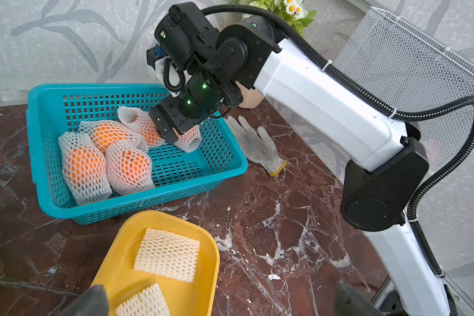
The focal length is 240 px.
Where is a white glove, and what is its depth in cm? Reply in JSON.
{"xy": [256, 143], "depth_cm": 69.4}
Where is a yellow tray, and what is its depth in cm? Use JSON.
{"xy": [188, 297], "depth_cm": 39.1}
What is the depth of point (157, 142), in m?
0.53
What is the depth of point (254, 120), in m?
0.77
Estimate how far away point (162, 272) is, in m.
0.38
